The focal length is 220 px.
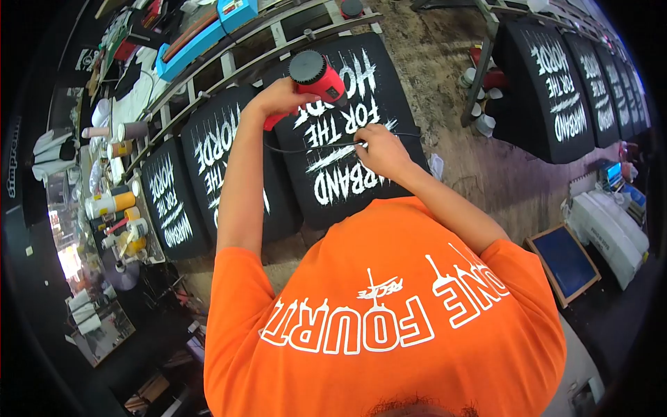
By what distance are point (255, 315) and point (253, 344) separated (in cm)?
4.2

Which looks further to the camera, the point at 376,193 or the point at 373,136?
the point at 376,193

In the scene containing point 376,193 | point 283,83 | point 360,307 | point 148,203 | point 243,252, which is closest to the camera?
point 360,307

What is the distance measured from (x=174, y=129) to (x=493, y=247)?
1.245m

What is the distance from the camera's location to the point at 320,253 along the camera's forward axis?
0.338m

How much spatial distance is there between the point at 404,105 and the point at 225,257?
0.573m

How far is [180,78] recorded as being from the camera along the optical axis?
2.127 feet

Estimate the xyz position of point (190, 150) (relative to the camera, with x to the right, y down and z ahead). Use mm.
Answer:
(-586, -218, 716)

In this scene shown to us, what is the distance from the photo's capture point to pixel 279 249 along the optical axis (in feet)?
5.644

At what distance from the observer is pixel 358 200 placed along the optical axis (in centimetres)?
63.4

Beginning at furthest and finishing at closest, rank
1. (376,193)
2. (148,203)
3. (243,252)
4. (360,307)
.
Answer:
(148,203) → (376,193) → (243,252) → (360,307)

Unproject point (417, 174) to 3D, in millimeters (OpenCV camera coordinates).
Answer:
(152, -54, 370)

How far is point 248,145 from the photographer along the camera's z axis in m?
0.323

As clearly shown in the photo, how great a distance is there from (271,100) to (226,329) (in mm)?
358

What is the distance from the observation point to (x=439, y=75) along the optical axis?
3.624 feet

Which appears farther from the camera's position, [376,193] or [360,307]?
[376,193]

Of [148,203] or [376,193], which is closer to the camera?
[376,193]

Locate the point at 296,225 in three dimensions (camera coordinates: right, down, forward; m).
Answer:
(-0.129, 0.072, 0.717)

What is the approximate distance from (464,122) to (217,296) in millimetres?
1513

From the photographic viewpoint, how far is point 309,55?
31.1cm

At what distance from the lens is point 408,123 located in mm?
555

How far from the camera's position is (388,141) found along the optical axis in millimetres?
381

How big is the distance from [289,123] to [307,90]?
260 millimetres
